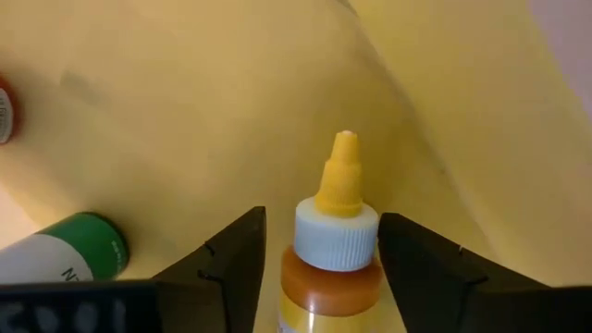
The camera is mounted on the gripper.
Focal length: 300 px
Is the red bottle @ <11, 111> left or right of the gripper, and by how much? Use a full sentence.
The left/right gap between the gripper fingers and the red bottle @ <11, 111> measures 0.127 meters to the left.

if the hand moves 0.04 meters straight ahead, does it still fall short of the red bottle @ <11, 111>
No.

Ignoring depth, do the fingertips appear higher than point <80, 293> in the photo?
Yes.

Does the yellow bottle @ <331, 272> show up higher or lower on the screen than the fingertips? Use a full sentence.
In the picture, the yellow bottle @ <331, 272> appears lower than the fingertips.

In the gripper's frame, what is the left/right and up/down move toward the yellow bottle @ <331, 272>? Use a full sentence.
For a straight-on approach to the yellow bottle @ <331, 272>, shift the end effector 0.000 meters to the right and 0.005 meters down.

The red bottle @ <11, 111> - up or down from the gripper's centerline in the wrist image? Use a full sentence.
For the fingers to point right at the red bottle @ <11, 111>, the wrist-cam view says move up.

